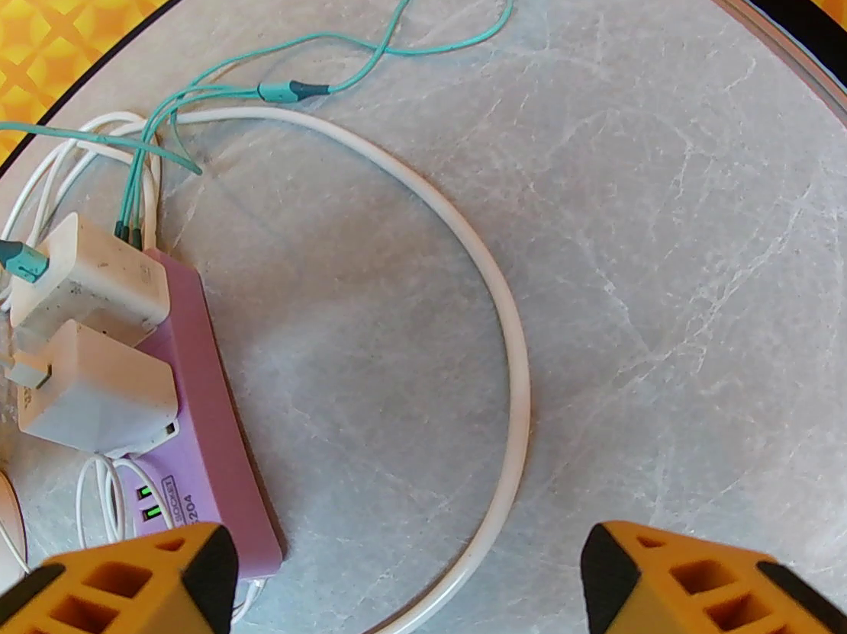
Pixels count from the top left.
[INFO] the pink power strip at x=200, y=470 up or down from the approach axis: down
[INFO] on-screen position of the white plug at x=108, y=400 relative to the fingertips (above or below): above
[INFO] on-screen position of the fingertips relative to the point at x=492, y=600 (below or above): above
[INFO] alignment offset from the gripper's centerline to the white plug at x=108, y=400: left by 10cm; down by 2cm
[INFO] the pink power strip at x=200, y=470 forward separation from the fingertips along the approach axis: 6cm
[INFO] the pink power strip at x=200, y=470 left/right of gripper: left
